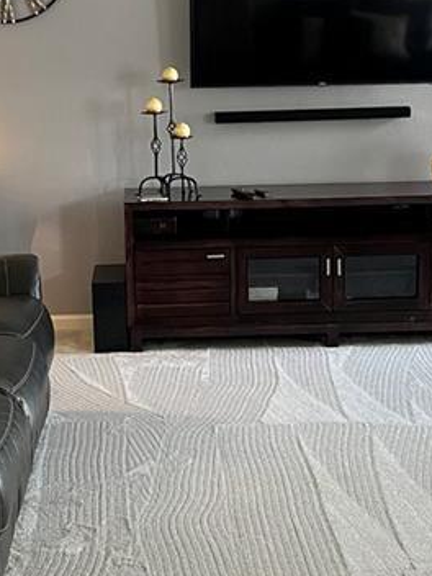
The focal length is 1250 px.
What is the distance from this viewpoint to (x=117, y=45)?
5.57 metres

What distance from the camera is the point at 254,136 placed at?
18.6 ft

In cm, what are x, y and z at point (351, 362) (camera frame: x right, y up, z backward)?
(55, -30, -511)

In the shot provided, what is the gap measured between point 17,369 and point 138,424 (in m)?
0.92

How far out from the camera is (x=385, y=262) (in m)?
5.34

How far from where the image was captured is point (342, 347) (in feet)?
17.5

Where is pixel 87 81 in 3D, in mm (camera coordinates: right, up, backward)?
(-575, 927, -5586)

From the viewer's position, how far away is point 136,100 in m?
5.62

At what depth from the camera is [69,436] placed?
421cm

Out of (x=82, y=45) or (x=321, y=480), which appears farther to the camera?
(x=82, y=45)

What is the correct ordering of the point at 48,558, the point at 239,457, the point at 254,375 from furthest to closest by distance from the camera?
the point at 254,375, the point at 239,457, the point at 48,558

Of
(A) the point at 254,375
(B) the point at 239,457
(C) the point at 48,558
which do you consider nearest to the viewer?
(C) the point at 48,558

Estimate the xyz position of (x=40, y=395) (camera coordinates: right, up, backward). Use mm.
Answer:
(-516, -314, -3663)

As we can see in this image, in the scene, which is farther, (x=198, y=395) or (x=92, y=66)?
(x=92, y=66)

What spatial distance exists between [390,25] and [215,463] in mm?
2464

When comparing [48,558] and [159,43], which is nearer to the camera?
[48,558]

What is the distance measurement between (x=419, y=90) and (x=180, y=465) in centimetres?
251

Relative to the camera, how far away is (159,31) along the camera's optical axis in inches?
219

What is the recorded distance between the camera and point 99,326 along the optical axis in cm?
528

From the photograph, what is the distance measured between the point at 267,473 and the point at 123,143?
89.3 inches

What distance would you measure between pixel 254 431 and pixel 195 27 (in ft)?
6.72

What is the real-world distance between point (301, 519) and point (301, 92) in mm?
2670

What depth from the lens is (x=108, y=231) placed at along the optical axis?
5.73 m
